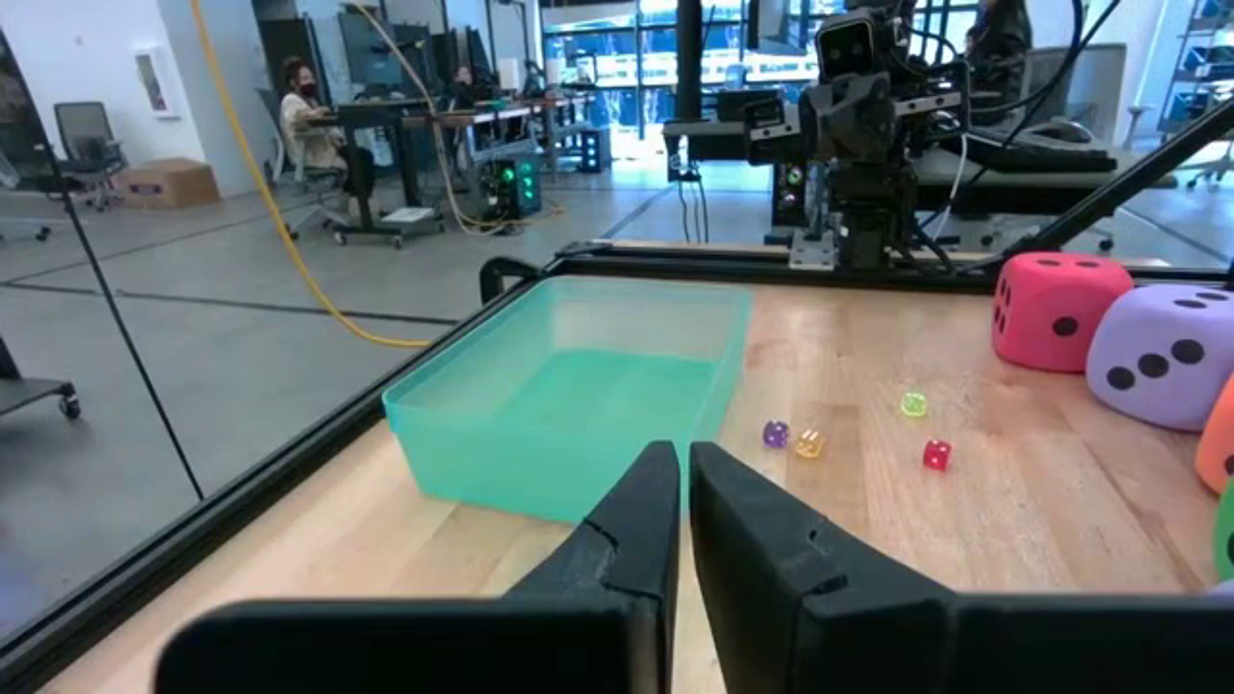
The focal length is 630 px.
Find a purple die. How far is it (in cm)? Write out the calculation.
Pixel: (1163, 344)
Edge pixels: (1152, 421), (1171, 286)
Span in pixels = √((1171 - 1152)² + (421 - 286)²) = 136 px
True span ≈ 9.4 cm
Depth = focal length · true span / span in pixels = 630 · 9.4 / 136 = 43.5 cm
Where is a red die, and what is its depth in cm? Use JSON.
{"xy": [1061, 288], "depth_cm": 47.4}
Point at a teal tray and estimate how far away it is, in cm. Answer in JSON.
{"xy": [592, 373], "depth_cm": 53.6}
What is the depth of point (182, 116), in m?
5.435
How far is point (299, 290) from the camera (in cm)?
363.9
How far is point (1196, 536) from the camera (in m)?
0.325
